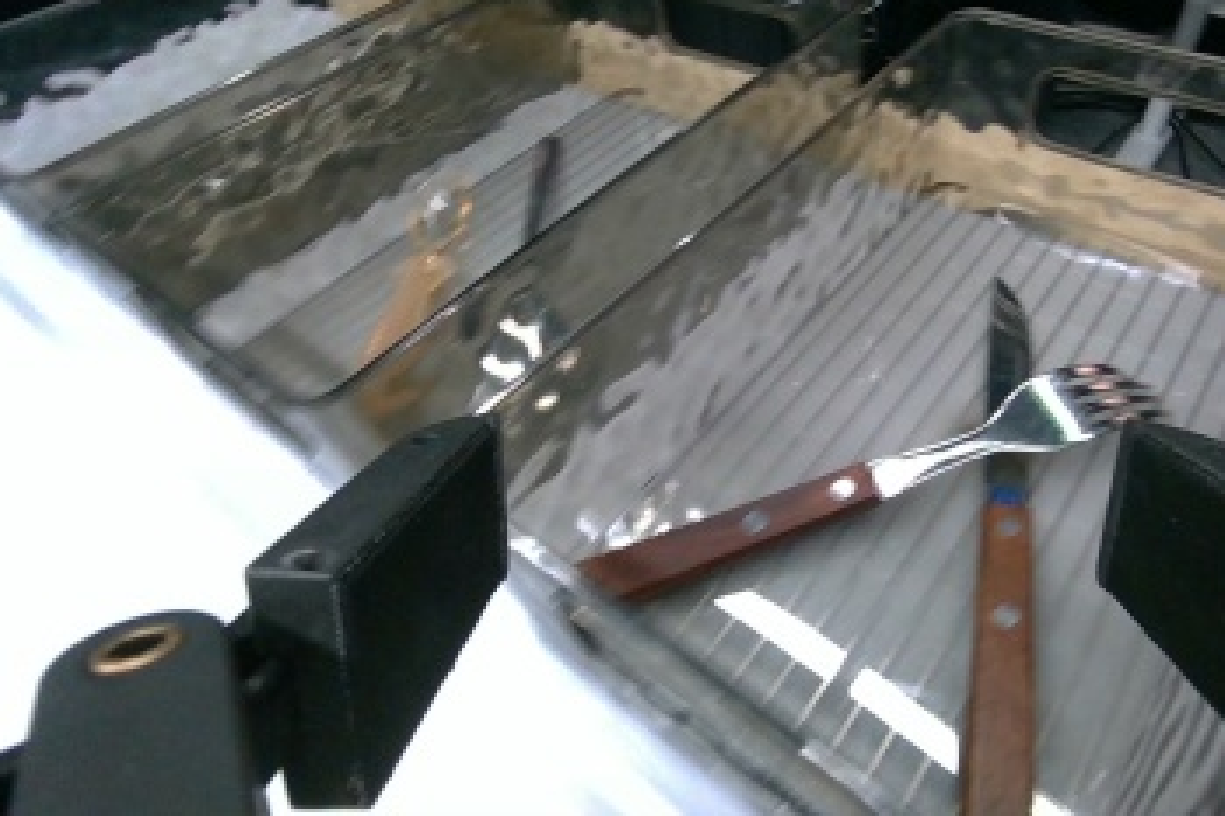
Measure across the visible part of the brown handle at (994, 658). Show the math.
Actual span ~ 1.4 cm
Endpoints: (974, 658), (1030, 658)
Apparent span = 1030 - 974 = 56 px
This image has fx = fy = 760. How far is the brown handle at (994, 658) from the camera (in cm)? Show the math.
Distance = focal length * actual span / apparent span = 760 * 1.4 / 56 = 19.0 cm
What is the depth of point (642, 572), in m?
0.21
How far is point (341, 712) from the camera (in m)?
0.06
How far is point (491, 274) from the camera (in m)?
0.20
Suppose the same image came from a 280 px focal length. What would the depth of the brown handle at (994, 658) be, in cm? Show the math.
Distance = focal length * actual span / apparent span = 280 * 1.4 / 56 = 7.0 cm
